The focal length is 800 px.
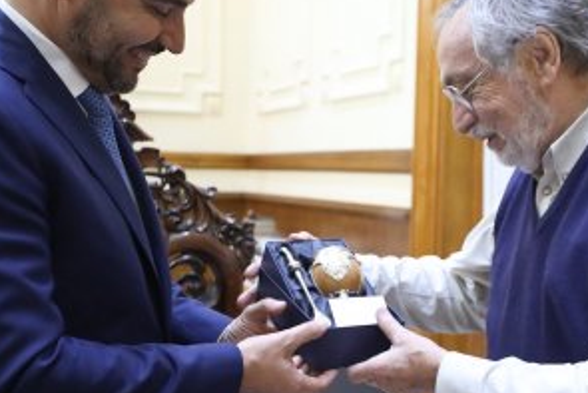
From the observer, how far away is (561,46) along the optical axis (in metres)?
1.16

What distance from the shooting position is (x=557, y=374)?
3.37 feet

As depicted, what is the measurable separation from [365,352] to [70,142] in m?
0.54

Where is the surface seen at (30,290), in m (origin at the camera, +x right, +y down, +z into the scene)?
(-0.27, 0.10, 0.81)

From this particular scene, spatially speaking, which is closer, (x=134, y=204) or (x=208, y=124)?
(x=134, y=204)

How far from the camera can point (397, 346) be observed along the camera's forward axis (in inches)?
46.5

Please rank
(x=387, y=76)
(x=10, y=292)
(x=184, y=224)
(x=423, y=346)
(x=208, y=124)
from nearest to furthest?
(x=10, y=292) < (x=423, y=346) < (x=184, y=224) < (x=387, y=76) < (x=208, y=124)

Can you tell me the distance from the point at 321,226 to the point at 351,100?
677 mm

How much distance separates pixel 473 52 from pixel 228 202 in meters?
4.29

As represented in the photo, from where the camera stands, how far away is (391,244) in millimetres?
3431

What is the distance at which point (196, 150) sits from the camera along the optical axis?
543 centimetres

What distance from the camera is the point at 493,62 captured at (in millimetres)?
1186

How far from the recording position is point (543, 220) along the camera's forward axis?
119cm

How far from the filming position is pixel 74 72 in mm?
997

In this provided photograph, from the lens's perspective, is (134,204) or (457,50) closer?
(134,204)

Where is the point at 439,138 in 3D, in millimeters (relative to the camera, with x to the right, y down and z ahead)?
(548, -216, 2997)

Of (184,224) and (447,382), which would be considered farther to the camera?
(184,224)

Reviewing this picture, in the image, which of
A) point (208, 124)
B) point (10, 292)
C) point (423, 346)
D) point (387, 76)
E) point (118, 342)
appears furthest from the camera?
point (208, 124)

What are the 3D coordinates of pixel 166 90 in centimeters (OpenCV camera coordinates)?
(-85, -70, 536)

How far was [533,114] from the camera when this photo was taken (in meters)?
1.21

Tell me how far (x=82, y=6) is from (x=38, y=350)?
41cm

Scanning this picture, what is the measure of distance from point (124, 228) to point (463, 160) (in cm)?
223

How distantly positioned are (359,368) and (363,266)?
17.2 inches
